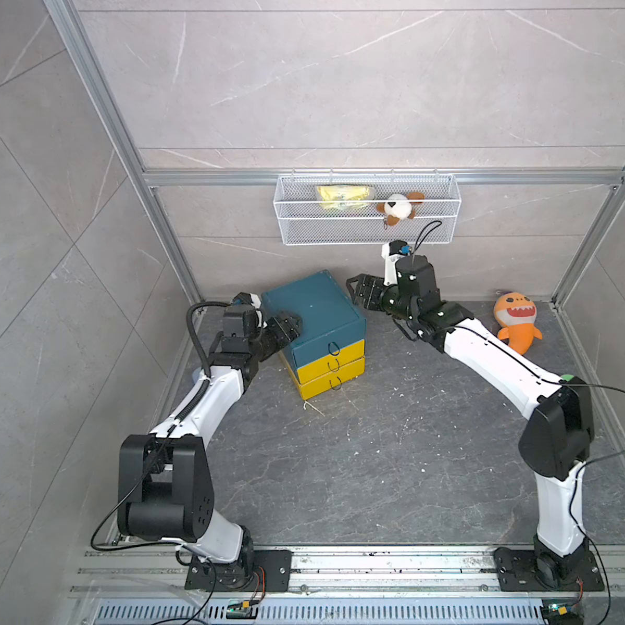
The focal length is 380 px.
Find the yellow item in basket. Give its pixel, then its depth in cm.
(330, 197), 85.5 cm
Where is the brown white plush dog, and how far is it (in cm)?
(397, 208), 87.3 cm
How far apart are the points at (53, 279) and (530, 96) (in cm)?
102.2
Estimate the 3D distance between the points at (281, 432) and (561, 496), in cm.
62.5
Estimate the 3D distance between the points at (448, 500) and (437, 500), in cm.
2.3
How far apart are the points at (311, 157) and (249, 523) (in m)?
0.846
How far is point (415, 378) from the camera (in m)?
1.047
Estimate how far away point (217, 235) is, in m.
1.084
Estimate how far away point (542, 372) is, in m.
0.547
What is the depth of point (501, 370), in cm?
56.2
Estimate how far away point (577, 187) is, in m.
0.979
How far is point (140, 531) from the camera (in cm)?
44.9
